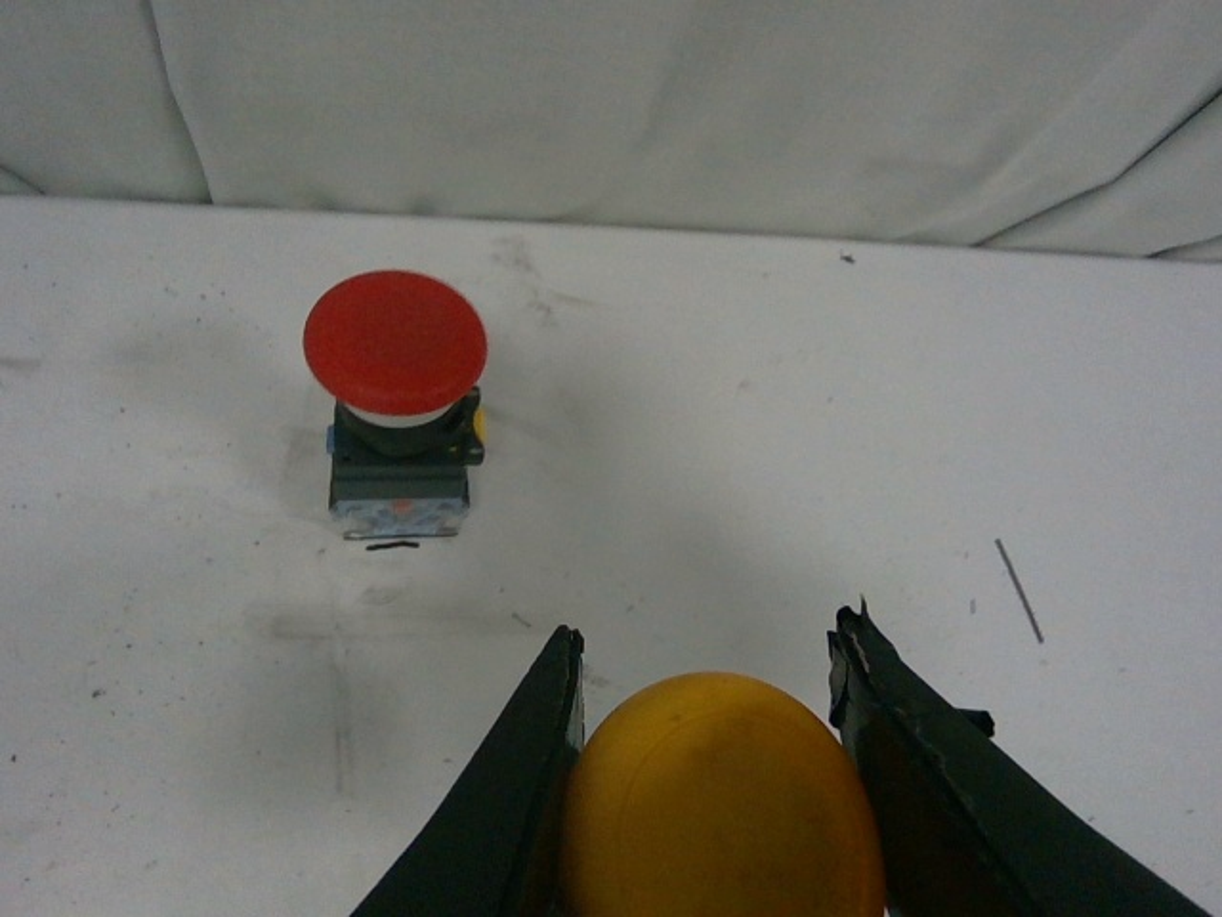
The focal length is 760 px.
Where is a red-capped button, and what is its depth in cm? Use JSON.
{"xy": [396, 344], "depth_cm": 16.0}
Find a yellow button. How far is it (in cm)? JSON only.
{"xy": [715, 803], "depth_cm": 7.6}
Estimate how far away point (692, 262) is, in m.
0.30
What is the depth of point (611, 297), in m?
0.28
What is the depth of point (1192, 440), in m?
0.32
